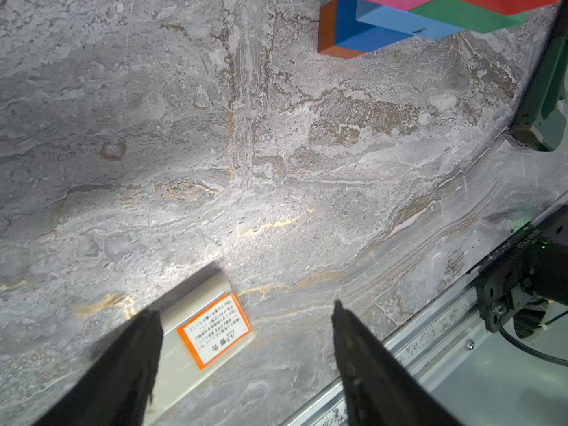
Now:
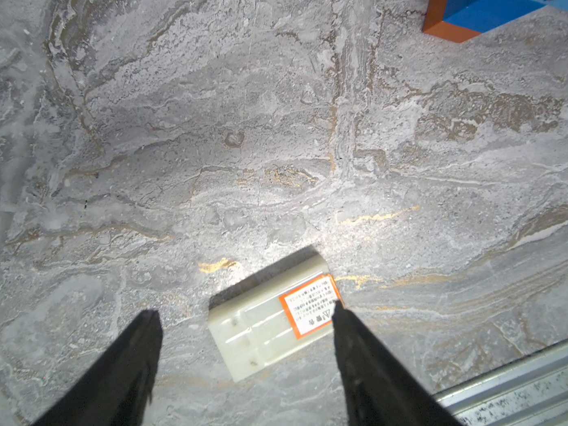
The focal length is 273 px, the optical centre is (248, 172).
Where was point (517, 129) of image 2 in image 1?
[389, 133]
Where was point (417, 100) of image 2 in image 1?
[310, 106]
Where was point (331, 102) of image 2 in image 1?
[226, 106]
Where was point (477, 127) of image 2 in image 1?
[359, 131]
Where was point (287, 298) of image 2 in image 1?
[186, 328]
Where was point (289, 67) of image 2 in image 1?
[177, 66]
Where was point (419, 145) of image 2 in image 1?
[313, 150]
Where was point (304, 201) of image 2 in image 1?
[203, 215]
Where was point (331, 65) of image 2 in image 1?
[224, 66]
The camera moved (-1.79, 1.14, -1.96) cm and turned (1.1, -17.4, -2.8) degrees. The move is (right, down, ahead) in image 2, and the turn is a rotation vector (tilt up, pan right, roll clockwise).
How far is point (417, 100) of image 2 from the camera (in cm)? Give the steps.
Same point in image 1: (310, 106)
Lens distortion: small
Corrected for the turn = (310, 106) rotated by (-1.1, 17.4, 2.8) degrees = (410, 109)
Disparity in y = 109 - 100 = 9 px, too small to triangulate
Depth ≈ 20.8 cm
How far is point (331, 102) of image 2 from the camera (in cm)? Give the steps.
Same point in image 1: (226, 106)
Lens distortion: small
Corrected for the turn = (226, 106) rotated by (-1.1, 17.4, 2.8) degrees = (313, 111)
Disparity in x = 313 - 331 = -18 px
Pixels from centre = 313 - 248 = 65 px
Depth = (focal length × move right - pixels from centre × move ahead) / disparity = (273 × (-1.79) - 65 × (-1.96)) / (-18) = (-488.67 - (-127.4)) / (-18) = -361.27 / (-18) = 20.1 cm
